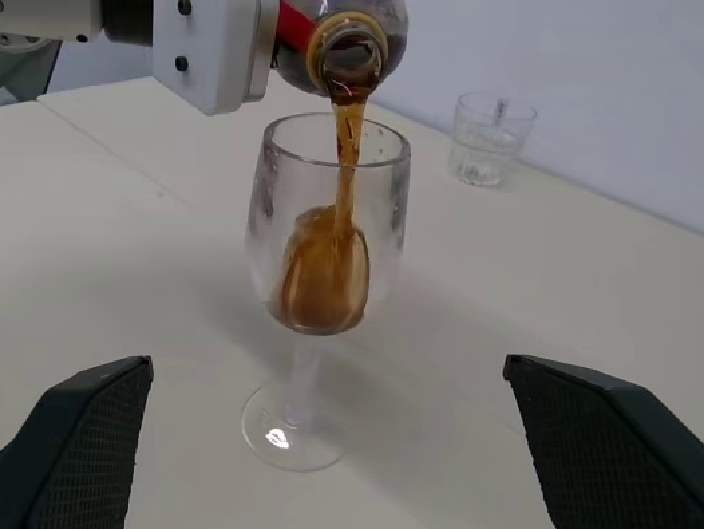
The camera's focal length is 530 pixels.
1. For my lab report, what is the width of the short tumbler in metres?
0.074 metres
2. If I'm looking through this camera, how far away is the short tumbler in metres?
0.554 metres
